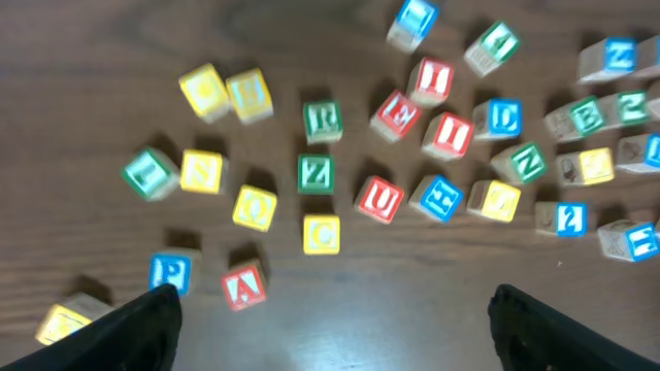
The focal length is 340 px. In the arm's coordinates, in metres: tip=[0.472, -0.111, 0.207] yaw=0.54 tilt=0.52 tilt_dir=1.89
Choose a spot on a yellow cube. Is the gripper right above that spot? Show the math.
Yellow cube: at (322, 225)
Where the gripper would land: (303, 238)
Offset right in the picture ≈ 0.016 m
Offset up in the picture ≈ 0.010 m
Picture right, in the arm's axes = (cos(yaw), sin(yaw)) = (cos(0.54), sin(0.54)) = (0.858, 0.514)
Picture up, in the arm's axes = (-sin(yaw), cos(yaw)) = (-0.514, 0.858)
Move = offset right × picture right + offset up × picture up = 0.016 × (0.858, 0.514) + 0.010 × (-0.514, 0.858) = (0.009, 0.017) m
Target = tip + move = (0.472, -0.111) + (0.009, 0.017) = (0.481, -0.094) m
Length of the move = √(0.009² + 0.017²) = 0.019 m
Lined up (within 0.02 m)? 0.019 < 0.02, so yes
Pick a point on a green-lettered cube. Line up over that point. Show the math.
Green-lettered cube: at (315, 165)
Where the gripper would land: (303, 238)
Offset right in the picture ≈ 0.009 m
Offset up in the picture ≈ 0.060 m
Picture right, in the arm's axes = (cos(yaw), sin(yaw)) = (cos(0.54), sin(0.54)) = (0.858, 0.514)
Picture up, in the arm's axes = (-sin(yaw), cos(yaw)) = (-0.514, 0.858)
Move = offset right × picture right + offset up × picture up = 0.009 × (0.858, 0.514) + 0.060 × (-0.514, 0.858) = (-0.023, 0.056) m
Target = tip + move = (0.472, -0.111) + (-0.023, 0.056) = (0.449, -0.055) m
Length of the move = √((-0.023)² + 0.056²) = 0.061 m
Lined up to begin with (within 0.02 m)? 0.061 ≥ 0.02, so no
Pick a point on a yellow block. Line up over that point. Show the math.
Yellow block: at (502, 196)
Where the gripper would land: (303, 238)
Offset right in the picture ≈ 0.174 m
Offset up in the picture ≈ 0.037 m
Picture right, in the arm's axes = (cos(yaw), sin(yaw)) = (cos(0.54), sin(0.54)) = (0.858, 0.514)
Picture up, in the arm's axes = (-sin(yaw), cos(yaw)) = (-0.514, 0.858)
Move = offset right × picture right + offset up × picture up = 0.174 × (0.858, 0.514) + 0.037 × (-0.514, 0.858) = (0.130, 0.121) m
Target = tip + move = (0.472, -0.111) + (0.130, 0.121) = (0.602, 0.010) m
Length of the move = √(0.130² + 0.121²) = 0.178 m
Lined up to begin with (within 0.02 m)? 0.178 ≥ 0.02, so no
